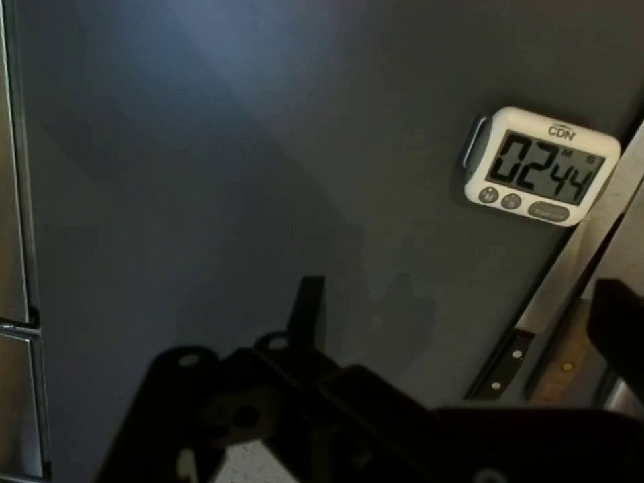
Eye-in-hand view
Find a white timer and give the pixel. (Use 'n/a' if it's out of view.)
x=543, y=166
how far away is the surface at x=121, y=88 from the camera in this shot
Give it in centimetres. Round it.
approx. 32 cm
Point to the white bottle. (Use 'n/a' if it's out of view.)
n/a
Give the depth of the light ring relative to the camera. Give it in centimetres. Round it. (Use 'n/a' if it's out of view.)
n/a
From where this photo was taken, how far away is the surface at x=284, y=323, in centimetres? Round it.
approx. 40 cm
